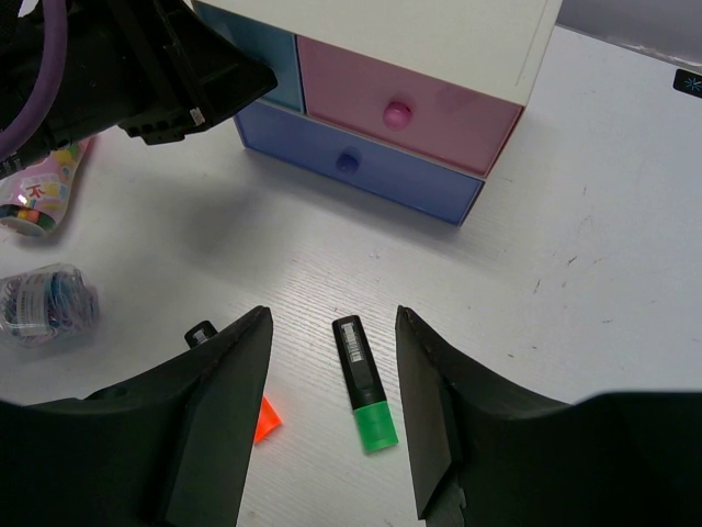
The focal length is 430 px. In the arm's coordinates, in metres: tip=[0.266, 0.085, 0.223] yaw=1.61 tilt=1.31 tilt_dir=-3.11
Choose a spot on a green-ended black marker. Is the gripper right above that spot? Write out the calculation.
Green-ended black marker: at (366, 394)
Going straight down, the gripper lands at: (341, 399)
Error right in the image ≈ 0.020 m
Error up in the image ≈ 0.002 m
Image right, in the arm's axes = (cos(yaw), sin(yaw)) = (cos(1.61), sin(1.61)) = (-0.039, 0.999)
Image up, in the arm's axes = (-sin(yaw), cos(yaw)) = (-0.999, -0.039)
Move = error right × image right + error up × image up = 0.020 × (-0.039, 0.999) + 0.002 × (-0.999, -0.039) = (-0.003, 0.020) m
Target = tip + move = (0.266, 0.085) + (-0.003, 0.020) = (0.263, 0.105) m
Distance to move = √((-0.003)² + 0.020²) = 0.02022 m
Lined up (within 0.02 m)? 0.02022 ≥ 0.02, so no
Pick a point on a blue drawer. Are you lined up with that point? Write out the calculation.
Blue drawer: at (374, 167)
Going straight down, the gripper lands at: (341, 399)
Error right in the image ≈ 0.027 m
Error up in the image ≈ 0.187 m
Image right, in the arm's axes = (cos(yaw), sin(yaw)) = (cos(1.61), sin(1.61)) = (-0.039, 0.999)
Image up, in the arm's axes = (-sin(yaw), cos(yaw)) = (-0.999, -0.039)
Move = error right × image right + error up × image up = 0.027 × (-0.039, 0.999) + 0.187 × (-0.999, -0.039) = (-0.188, 0.020) m
Target = tip + move = (0.266, 0.085) + (-0.188, 0.020) = (0.078, 0.105) m
Distance to move = √((-0.188)² + 0.020²) = 0.189 m
Lined up (within 0.02 m)? 0.189 ≥ 0.02, so no
